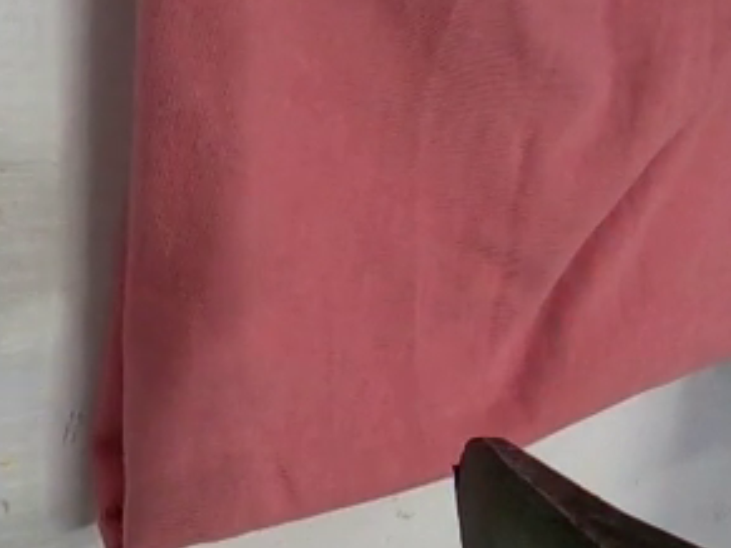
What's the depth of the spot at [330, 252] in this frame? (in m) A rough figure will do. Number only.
0.19

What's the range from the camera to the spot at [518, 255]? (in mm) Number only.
232

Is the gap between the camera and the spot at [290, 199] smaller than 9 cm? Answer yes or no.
no

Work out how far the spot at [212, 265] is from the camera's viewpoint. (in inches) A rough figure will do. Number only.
7

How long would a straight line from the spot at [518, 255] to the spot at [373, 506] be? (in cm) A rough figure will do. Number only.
7

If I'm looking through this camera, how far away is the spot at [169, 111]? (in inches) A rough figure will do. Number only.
6

